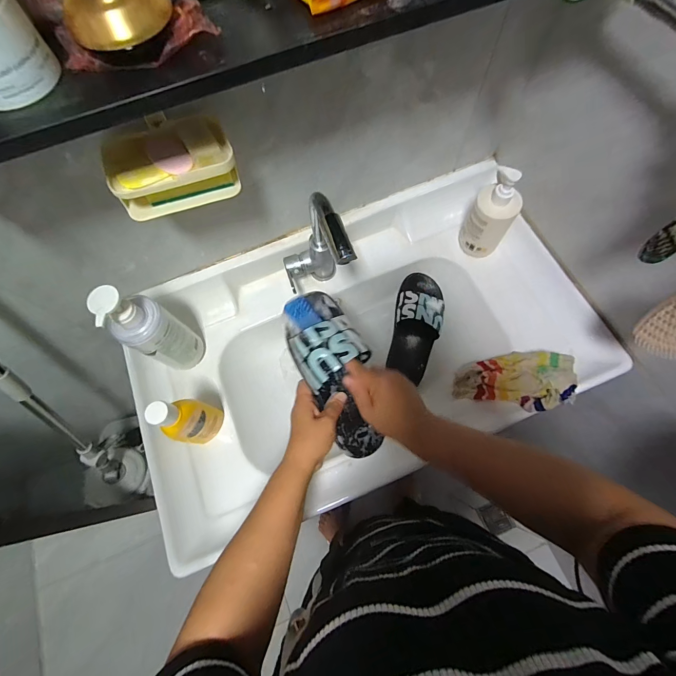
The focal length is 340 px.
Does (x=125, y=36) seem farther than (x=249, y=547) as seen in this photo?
No

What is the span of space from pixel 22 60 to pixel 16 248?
31.5 centimetres

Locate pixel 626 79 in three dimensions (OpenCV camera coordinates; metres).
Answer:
(0.377, -0.337, 0.449)

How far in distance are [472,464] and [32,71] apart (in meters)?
0.53

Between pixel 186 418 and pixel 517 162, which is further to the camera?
pixel 517 162

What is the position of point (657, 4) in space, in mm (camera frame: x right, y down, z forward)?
(324, -338, 349)

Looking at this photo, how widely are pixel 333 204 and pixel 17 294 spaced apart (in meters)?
0.55

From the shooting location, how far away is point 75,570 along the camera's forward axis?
1.31 meters

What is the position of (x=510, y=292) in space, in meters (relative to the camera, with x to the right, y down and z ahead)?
(0.339, -0.089, 0.677)

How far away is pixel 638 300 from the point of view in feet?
1.82

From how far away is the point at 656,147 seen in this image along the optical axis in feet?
1.47

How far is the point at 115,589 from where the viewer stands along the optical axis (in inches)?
54.13

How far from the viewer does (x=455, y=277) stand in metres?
0.72

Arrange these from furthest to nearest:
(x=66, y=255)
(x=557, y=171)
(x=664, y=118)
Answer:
(x=557, y=171) > (x=66, y=255) > (x=664, y=118)

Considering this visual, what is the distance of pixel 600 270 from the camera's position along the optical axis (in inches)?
23.40

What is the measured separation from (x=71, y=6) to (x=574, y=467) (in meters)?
0.57

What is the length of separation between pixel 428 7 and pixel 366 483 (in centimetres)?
60.0

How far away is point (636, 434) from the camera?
2.099 feet

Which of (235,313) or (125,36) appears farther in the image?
(235,313)

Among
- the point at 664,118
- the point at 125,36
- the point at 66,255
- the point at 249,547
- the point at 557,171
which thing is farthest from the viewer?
the point at 557,171

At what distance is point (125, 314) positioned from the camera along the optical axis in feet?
1.59

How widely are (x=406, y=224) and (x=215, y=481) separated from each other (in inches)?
24.43

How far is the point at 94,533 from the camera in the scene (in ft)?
4.43
